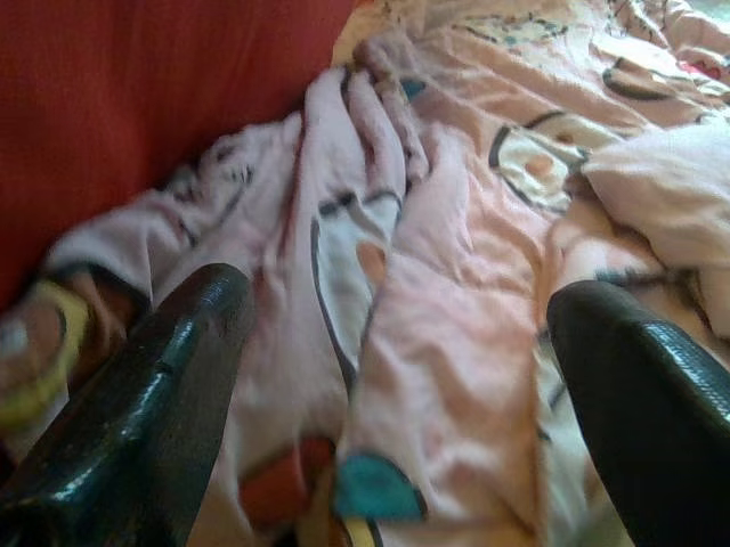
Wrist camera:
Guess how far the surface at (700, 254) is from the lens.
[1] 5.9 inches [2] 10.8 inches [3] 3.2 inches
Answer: [2] 10.8 inches
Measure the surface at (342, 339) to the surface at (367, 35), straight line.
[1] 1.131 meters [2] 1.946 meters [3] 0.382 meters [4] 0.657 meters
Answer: [4] 0.657 meters
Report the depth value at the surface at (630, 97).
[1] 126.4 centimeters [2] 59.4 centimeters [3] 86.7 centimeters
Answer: [2] 59.4 centimeters
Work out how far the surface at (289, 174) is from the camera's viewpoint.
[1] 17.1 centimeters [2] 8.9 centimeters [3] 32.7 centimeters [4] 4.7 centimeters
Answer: [3] 32.7 centimeters
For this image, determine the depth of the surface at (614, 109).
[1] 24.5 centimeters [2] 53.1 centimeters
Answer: [2] 53.1 centimeters
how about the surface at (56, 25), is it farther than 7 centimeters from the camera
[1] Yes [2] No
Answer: [1] Yes
